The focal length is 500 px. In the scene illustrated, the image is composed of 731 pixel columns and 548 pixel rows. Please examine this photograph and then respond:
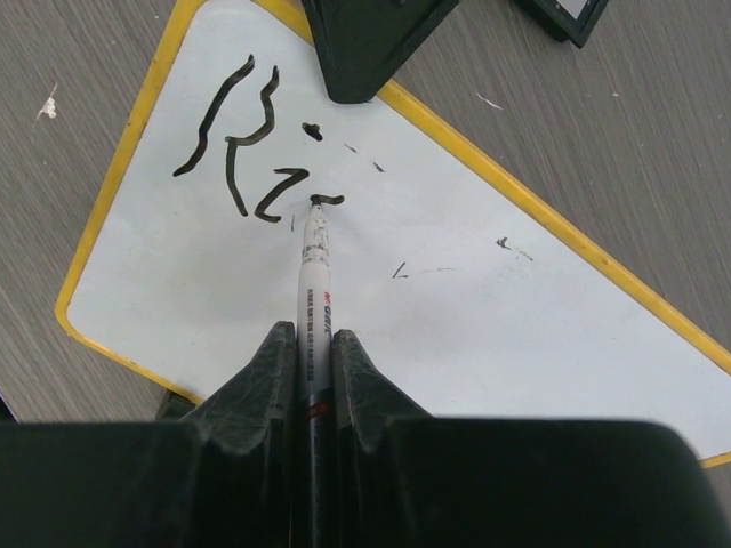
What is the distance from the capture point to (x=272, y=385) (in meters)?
0.10

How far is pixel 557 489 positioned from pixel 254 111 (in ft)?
0.51

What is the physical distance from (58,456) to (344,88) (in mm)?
134

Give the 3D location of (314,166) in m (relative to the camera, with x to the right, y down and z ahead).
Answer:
(-0.018, -0.038, 0.173)

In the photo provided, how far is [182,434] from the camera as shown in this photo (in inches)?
1.54

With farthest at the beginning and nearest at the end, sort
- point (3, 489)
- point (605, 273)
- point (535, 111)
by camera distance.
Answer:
point (535, 111), point (605, 273), point (3, 489)

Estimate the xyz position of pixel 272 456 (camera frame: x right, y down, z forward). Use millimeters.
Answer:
(-14, 27, 72)

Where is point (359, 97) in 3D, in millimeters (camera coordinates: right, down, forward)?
(-2, -53, 148)

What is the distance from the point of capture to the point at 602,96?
0.41m

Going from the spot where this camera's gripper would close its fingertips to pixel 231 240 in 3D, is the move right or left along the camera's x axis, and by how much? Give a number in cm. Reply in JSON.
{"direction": "left", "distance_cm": 4.1}

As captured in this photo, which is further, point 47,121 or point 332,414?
point 47,121

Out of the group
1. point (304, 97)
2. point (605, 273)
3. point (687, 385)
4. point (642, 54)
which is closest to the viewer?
point (304, 97)

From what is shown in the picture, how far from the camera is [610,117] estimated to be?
418 mm

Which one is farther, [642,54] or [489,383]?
[642,54]

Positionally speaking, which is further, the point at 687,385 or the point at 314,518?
the point at 687,385

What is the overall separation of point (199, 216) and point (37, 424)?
0.570 ft

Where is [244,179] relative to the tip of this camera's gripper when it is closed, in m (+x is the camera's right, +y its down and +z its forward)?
(-0.030, -0.055, 0.034)

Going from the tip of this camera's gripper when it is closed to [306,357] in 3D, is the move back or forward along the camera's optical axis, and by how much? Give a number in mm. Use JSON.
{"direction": "back", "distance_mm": 20}

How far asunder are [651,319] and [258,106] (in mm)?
163

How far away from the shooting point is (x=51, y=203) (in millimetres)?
267

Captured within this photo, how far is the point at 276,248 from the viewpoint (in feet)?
0.66

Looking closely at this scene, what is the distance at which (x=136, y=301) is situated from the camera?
24.1 centimetres

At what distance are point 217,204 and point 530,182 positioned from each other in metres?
0.28

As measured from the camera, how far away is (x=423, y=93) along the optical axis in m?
0.35

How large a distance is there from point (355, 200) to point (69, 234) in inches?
7.48

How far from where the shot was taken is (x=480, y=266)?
190 mm

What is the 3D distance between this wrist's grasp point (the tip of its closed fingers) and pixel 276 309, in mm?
84
